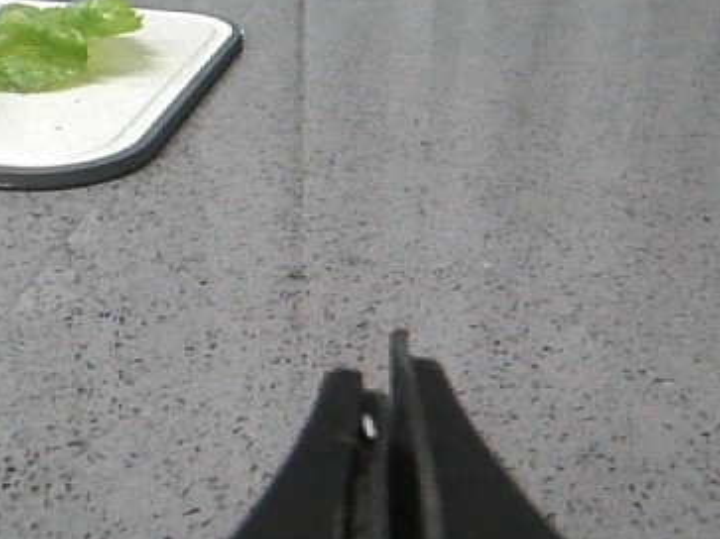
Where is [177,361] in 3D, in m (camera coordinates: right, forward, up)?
(-0.052, 0.285, -0.026)

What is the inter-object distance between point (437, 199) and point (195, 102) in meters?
0.14

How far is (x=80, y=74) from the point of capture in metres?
0.47

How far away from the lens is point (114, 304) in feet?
1.02

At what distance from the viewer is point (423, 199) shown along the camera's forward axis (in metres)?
0.39

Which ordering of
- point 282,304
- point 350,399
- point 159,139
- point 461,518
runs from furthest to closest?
point 159,139
point 282,304
point 350,399
point 461,518

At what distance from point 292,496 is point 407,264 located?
0.26 m

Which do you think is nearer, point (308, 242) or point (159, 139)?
point (308, 242)

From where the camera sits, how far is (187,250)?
0.34 meters

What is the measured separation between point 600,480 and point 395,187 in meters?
0.17

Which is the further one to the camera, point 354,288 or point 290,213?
point 290,213

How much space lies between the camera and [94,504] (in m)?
0.24

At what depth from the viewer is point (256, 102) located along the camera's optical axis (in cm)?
47.6

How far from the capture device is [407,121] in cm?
46.2

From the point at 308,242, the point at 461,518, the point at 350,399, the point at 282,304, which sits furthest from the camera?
the point at 308,242

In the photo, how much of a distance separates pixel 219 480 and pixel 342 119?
0.25m

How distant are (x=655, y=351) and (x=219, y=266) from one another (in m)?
0.14

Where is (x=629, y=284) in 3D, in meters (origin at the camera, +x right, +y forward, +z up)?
(0.092, 0.336, -0.005)

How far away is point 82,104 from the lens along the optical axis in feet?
1.45

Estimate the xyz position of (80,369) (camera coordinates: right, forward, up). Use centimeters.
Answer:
(-7.9, 28.0, -2.8)

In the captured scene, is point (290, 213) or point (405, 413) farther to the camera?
point (290, 213)

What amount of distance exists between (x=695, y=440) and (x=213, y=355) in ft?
0.44

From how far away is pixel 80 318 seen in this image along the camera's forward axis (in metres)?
0.30
